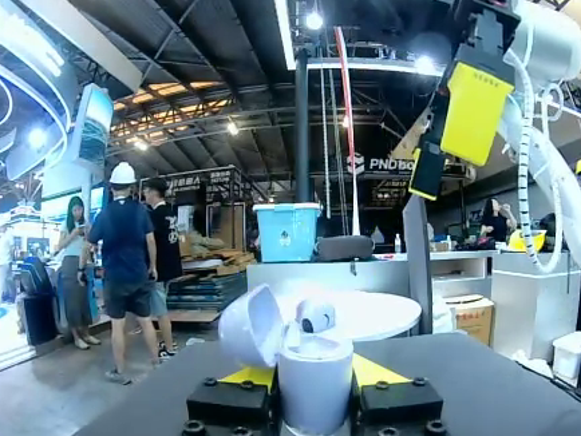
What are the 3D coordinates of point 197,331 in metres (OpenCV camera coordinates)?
(-1.035, 1.198, 2.773)

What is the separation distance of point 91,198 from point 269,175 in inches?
148.37

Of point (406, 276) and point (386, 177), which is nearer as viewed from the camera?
point (406, 276)

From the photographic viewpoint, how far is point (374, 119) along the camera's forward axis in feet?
17.846

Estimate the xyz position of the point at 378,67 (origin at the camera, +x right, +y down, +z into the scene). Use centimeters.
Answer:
(104.5, -192.9, 306.9)

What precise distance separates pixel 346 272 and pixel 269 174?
4.927m

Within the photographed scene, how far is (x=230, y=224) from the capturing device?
5865mm

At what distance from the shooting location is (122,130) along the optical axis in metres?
5.322

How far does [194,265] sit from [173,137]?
3.805 m

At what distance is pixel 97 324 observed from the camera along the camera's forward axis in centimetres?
255.9

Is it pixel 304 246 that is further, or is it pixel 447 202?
pixel 447 202

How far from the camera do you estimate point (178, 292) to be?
2952 mm

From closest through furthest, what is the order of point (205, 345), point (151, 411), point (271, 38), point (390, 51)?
point (151, 411) → point (205, 345) → point (390, 51) → point (271, 38)

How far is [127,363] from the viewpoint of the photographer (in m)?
1.869

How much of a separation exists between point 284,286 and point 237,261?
7.968ft

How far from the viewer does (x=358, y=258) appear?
4.675 feet

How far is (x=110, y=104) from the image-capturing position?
3088 millimetres

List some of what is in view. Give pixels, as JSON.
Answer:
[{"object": "case", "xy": [317, 397]}]
